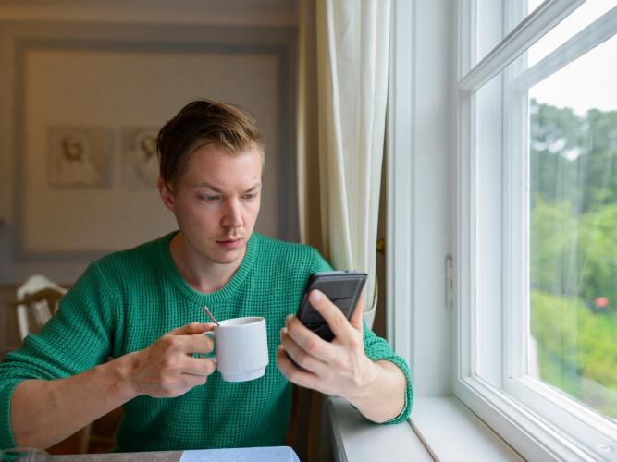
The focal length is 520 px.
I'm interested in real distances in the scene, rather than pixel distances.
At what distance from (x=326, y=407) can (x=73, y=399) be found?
2.01 ft

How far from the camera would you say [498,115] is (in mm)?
1140

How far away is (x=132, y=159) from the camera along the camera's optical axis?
4.41 meters

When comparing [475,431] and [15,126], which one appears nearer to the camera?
[475,431]

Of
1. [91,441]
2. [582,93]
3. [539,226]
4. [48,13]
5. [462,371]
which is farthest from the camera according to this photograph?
[48,13]

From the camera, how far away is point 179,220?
3.97 ft

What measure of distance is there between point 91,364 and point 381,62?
988 millimetres

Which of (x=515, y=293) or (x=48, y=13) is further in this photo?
(x=48, y=13)

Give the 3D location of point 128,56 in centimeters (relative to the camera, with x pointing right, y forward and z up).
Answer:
(-153, 443, 148)

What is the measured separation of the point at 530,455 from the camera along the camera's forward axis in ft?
2.80

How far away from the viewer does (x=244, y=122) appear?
1.22m

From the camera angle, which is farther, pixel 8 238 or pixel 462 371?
pixel 8 238

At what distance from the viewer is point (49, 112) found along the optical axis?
439cm

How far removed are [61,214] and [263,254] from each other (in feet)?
11.9

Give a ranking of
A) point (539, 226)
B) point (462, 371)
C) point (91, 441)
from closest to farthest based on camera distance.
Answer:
point (539, 226) < point (462, 371) < point (91, 441)

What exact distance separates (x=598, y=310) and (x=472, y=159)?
52 cm

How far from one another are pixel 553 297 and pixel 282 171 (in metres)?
3.66

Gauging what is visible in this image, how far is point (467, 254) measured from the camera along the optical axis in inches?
47.8

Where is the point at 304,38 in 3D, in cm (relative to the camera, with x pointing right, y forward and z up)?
(-2, 221, 82)

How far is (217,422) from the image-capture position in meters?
1.25

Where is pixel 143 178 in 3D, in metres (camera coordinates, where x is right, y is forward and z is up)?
(-1.40, 4.43, 0.44)

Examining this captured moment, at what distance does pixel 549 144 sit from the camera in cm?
95

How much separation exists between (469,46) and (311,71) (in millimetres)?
742
